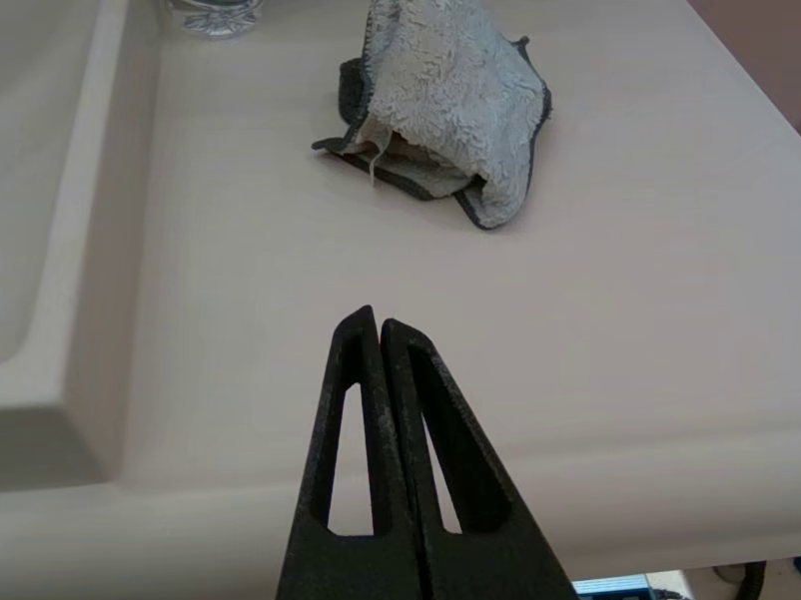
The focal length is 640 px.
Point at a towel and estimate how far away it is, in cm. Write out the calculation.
Position in the image: (445, 99)
Edges: (357, 57), (535, 140)
Span in the image = √((535 − 357)² + (140 − 57)²) = 196 px
Real span ≈ 9.5 cm
Distance = focal length × real span ÷ span in the image = 640 × 9.5 ÷ 196 = 31.0 cm
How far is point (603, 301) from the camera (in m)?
0.29
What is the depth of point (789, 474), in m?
0.25
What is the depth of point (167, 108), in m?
0.37
